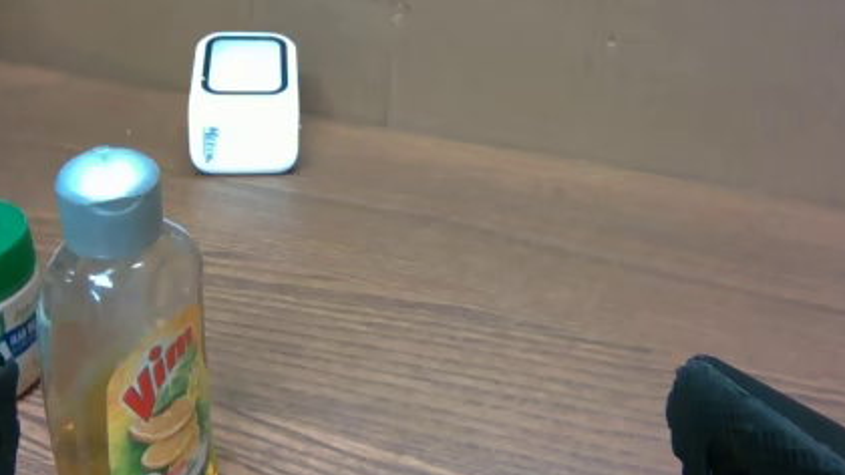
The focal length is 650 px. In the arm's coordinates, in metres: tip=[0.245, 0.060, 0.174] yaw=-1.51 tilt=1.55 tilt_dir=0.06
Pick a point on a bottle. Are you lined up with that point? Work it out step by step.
Bottle: at (121, 333)
Spot straight below the gripper: below the picture
Gap right in the picture ≈ -0.073 m
Gap up in the picture ≈ 0.096 m
Picture right, in the arm's axes = (cos(yaw), sin(yaw)) = (cos(-1.51), sin(-1.51)) = (0.061, -0.998)
Picture up, in the arm's axes = (-sin(yaw), cos(yaw)) = (0.998, 0.061)
Move = gap right × picture right + gap up × picture up = -0.073 × (0.061, -0.998) + 0.096 × (0.998, 0.061) = (0.091, 0.079) m
Goal = tip + move = (0.245, 0.060) + (0.091, 0.079) = (0.336, 0.139) m
Length of the move = √(0.091² + 0.079²) = 0.121 m
Lined up (within 0.02 m)? 0.121 ≥ 0.02, so no
